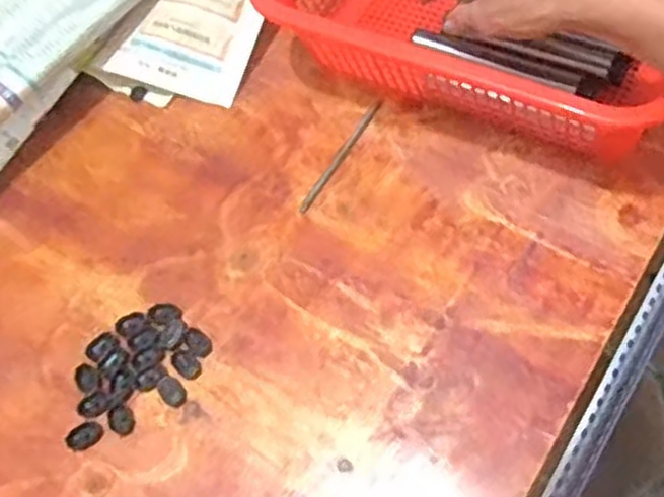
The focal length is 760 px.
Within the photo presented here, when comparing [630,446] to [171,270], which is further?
[630,446]

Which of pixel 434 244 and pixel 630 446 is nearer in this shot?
pixel 434 244

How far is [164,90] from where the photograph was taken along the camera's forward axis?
2.127 ft

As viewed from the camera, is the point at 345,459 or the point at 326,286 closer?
the point at 345,459

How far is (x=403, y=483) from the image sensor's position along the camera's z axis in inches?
18.42

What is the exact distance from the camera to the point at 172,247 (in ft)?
1.916

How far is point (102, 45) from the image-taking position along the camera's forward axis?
66.8 cm

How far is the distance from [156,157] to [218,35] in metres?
0.115

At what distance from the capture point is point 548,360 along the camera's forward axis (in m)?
0.482

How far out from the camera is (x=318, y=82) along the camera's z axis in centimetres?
62.9

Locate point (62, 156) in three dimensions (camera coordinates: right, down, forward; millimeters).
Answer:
(-211, -75, 644)

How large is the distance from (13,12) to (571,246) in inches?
19.77

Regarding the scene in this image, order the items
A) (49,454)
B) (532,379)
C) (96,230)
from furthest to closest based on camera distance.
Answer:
(96,230) > (49,454) > (532,379)

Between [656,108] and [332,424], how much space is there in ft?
0.948

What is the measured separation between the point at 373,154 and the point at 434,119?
55 mm

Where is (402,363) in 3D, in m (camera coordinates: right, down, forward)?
(0.049, 0.076, 0.505)

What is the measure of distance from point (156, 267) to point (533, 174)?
11.22 inches

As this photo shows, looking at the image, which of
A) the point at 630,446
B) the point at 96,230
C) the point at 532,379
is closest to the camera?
the point at 532,379

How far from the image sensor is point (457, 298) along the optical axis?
1.684 ft

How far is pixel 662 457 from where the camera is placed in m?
1.017

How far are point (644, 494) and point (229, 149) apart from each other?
757mm

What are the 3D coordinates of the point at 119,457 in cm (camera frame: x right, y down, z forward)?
(-13.2, 13.3, 51.9)

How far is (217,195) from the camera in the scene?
23.56 inches
